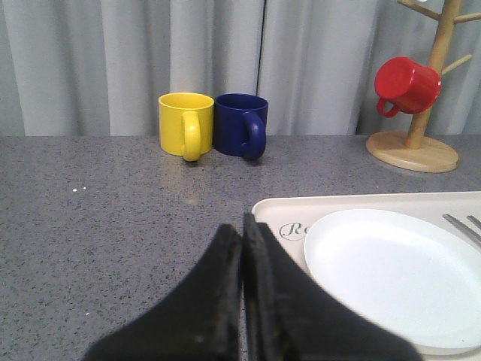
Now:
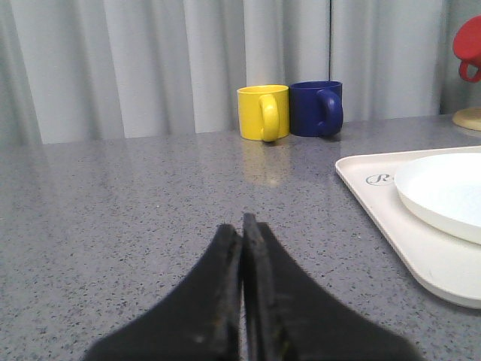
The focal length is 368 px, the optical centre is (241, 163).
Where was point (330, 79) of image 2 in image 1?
[257, 91]
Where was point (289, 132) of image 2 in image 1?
[212, 147]
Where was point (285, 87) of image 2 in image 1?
[211, 101]
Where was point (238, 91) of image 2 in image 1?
[160, 100]
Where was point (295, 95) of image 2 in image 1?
[220, 112]
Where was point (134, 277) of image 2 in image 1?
out of view
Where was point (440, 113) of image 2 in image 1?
[357, 132]
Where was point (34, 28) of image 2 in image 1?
out of view
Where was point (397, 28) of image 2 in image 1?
[326, 48]
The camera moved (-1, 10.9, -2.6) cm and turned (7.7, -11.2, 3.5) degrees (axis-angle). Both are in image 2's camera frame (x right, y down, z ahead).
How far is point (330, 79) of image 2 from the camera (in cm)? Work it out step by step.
In image 1: (257, 91)
Lens distortion: small
Without the rotation = (257, 91) rotated by (-7.7, 11.2, -3.5) degrees = (327, 137)
Shift in y = 137 - 79 = 58 px
Pixels from centre = 137 - 163 = -26 px
Depth = (focal length * move down - pixels from centre * move ahead) / shift = (368 * 10.9 - (-26) * (-2.6)) / 58 = (4011.2 - 67.6) / 58 = 3943.6 / 58 = 68.0 cm
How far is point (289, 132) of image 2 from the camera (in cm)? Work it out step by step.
In image 1: (212, 147)
Lens distortion: small
Without the rotation = (212, 147) rotated by (-7.7, 11.2, -3.5) degrees = (285, 196)
Shift in y = 196 - 132 = 64 px
Pixels from centre = 196 - 163 = 33 px
Depth = (focal length * move down - pixels from centre * move ahead) / shift = (368 * 10.9 - 33 * (-2.6)) / 64 = (4011.2 - (-85.8)) / 64 = 4097 / 64 = 64.0 cm
